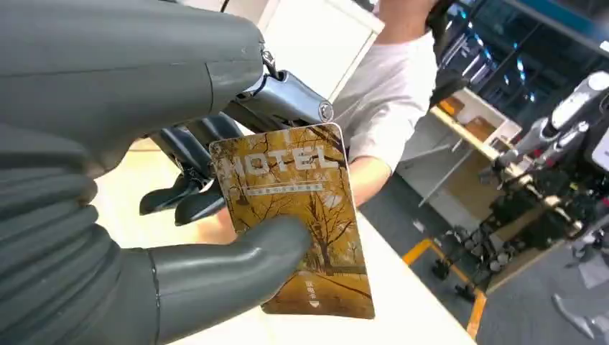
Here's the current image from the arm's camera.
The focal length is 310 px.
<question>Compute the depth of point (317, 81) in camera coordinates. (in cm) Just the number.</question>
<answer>50</answer>
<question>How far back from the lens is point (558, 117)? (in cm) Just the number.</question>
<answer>154</answer>
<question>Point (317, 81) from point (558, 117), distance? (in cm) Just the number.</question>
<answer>164</answer>
